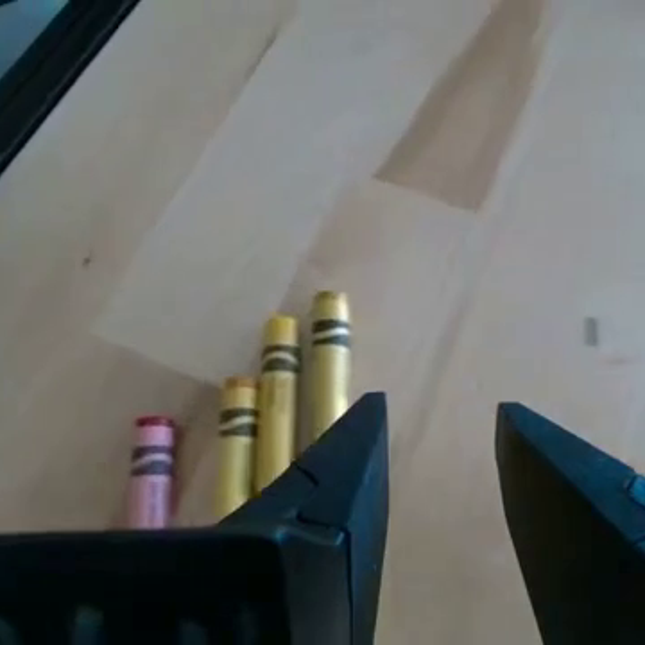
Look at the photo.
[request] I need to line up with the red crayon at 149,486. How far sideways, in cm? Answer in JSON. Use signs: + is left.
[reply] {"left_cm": 6.5}
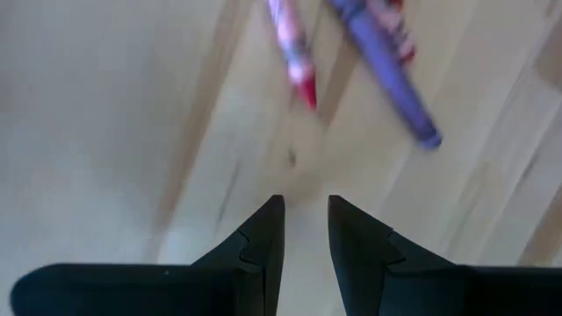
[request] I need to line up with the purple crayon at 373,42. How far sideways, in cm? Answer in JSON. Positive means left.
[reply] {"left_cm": -2.2}
